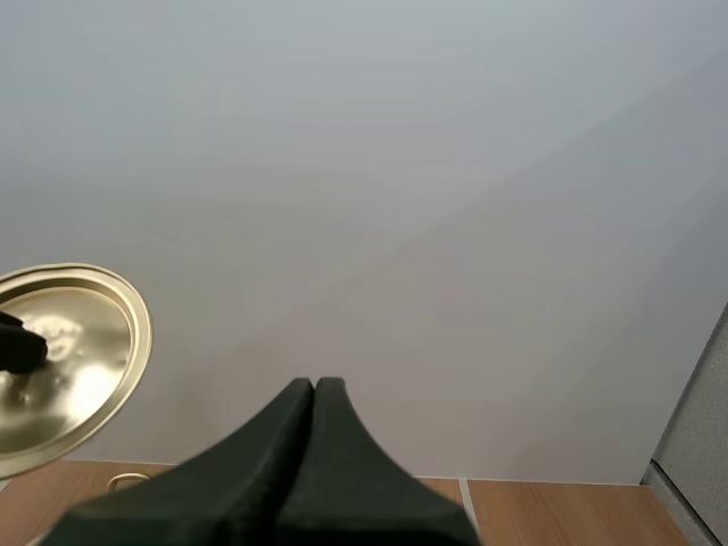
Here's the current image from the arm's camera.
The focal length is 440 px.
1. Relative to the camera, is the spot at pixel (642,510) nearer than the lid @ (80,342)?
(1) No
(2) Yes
(1) No
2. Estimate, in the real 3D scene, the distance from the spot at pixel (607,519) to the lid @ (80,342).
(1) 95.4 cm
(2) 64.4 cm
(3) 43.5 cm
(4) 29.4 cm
(2) 64.4 cm
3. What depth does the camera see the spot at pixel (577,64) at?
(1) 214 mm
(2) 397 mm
(2) 397 mm
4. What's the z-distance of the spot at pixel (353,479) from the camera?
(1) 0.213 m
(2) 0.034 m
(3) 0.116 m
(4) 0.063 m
(4) 0.063 m
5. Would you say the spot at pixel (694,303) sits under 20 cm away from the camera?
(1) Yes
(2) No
(2) No
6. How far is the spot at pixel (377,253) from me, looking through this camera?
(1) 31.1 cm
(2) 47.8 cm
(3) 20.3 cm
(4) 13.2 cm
(2) 47.8 cm
